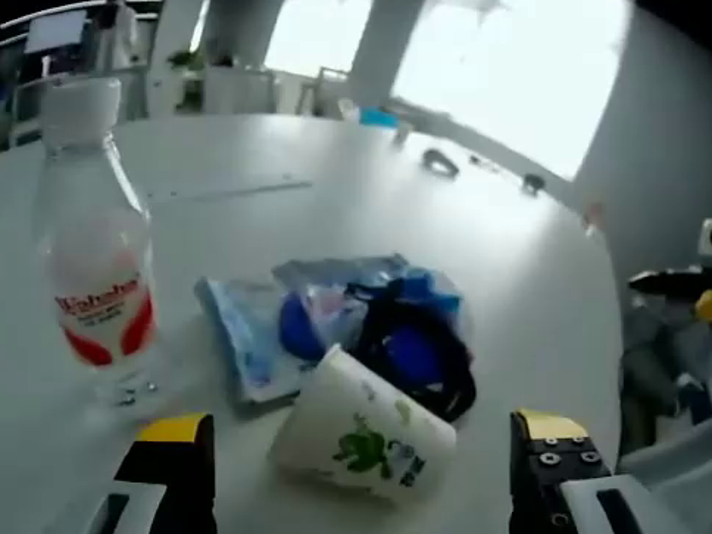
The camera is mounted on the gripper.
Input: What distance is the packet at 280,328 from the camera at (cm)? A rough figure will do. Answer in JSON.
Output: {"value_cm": 23}
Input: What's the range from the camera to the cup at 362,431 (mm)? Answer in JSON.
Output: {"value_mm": 126}
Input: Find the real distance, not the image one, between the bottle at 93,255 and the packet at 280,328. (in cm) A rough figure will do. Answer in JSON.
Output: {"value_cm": 16}
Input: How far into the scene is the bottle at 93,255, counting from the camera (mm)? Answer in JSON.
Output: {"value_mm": 83}
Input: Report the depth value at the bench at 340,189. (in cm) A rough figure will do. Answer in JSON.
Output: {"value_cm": 53}
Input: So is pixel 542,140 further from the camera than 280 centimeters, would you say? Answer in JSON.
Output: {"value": false}
